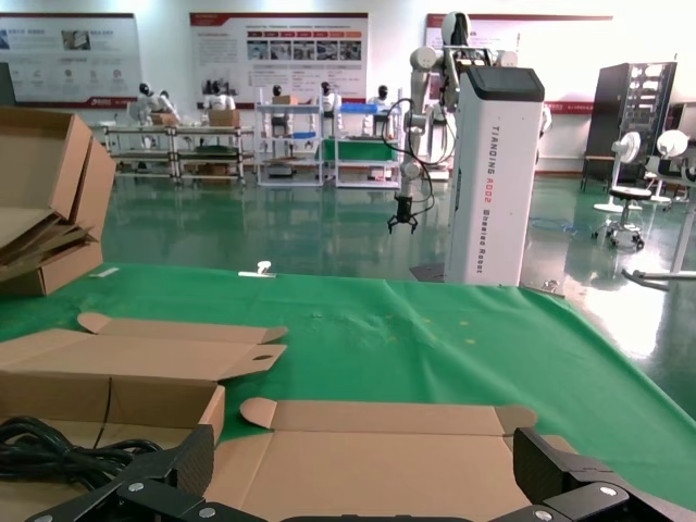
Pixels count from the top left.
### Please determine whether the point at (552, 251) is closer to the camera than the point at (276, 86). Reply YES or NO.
YES

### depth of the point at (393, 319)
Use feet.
2.2 feet

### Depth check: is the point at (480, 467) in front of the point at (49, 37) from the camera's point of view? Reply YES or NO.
YES

